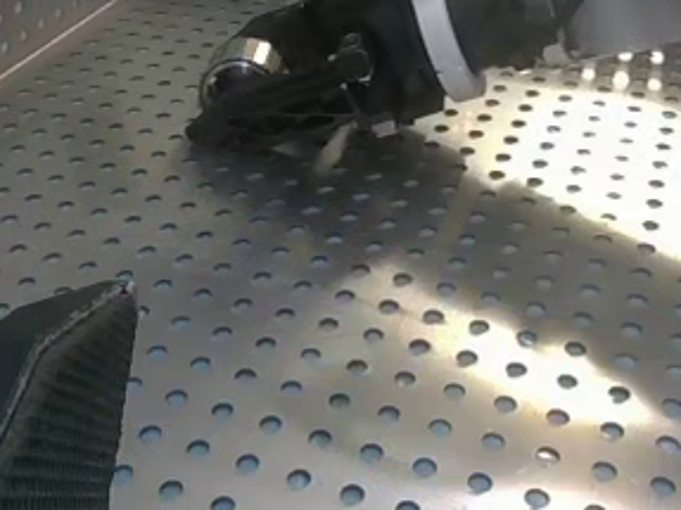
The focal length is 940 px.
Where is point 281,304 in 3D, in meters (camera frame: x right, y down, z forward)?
(-0.019, 0.016, 0.297)

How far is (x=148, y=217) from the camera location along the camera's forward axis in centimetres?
33.9

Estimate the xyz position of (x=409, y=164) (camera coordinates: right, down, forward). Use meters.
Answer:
(0.027, -0.035, 0.366)

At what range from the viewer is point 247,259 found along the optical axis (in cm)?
31.7

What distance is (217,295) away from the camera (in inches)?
11.87

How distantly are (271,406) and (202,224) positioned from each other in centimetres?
9.5

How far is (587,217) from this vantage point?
334 millimetres

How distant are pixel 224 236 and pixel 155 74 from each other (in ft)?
0.459

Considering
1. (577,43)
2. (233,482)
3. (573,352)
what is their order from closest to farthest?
(233,482) < (573,352) < (577,43)

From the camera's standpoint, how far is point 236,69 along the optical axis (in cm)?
36.9

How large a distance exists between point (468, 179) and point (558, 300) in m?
0.075

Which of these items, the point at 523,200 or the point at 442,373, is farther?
the point at 523,200

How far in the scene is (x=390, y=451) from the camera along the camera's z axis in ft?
0.812

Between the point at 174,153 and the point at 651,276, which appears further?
the point at 174,153

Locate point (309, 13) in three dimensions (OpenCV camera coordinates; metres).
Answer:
(-0.012, -0.094, 0.361)

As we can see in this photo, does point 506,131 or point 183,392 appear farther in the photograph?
point 506,131

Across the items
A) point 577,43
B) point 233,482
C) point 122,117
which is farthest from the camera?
point 122,117

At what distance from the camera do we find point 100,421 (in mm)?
92

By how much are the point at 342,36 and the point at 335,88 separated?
0.020 meters

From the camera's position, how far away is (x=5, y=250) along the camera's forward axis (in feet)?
1.059

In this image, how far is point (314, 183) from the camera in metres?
0.356

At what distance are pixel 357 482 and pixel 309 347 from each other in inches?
2.09

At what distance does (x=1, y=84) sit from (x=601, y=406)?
312mm
